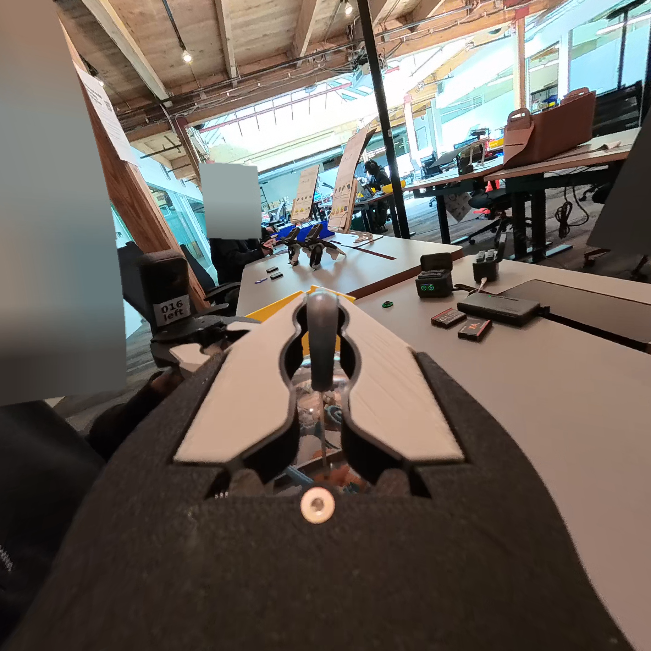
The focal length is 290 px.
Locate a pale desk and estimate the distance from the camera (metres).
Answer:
(538,390), 0.362 metres

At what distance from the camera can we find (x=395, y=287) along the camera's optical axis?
0.83 metres

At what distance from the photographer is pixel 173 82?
493.3 cm

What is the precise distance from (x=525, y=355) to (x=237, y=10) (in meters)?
5.58

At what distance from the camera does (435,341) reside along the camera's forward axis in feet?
1.73

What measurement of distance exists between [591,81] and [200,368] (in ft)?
23.75

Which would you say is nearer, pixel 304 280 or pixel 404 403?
pixel 404 403

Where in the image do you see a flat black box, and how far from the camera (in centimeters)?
[498,308], 51.5 centimeters

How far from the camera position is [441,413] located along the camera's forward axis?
0.245 ft

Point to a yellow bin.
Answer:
(269, 309)

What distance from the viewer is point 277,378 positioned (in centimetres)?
8.5

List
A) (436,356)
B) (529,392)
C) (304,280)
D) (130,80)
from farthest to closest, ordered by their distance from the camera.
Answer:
(130,80)
(304,280)
(436,356)
(529,392)

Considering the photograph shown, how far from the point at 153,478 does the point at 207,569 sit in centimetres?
2.4

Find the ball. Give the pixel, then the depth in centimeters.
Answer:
(317,408), 37.4 centimeters

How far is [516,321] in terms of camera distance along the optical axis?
484mm

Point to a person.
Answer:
[236,253]

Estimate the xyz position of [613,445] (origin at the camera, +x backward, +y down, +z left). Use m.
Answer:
(-0.278, 0.118, -0.281)

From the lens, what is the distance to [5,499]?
0.712 feet

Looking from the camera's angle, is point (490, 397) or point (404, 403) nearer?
point (404, 403)

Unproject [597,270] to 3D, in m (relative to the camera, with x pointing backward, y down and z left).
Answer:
(-1.876, -0.359, -1.790)

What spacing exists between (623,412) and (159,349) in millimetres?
488

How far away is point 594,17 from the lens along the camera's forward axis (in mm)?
4549
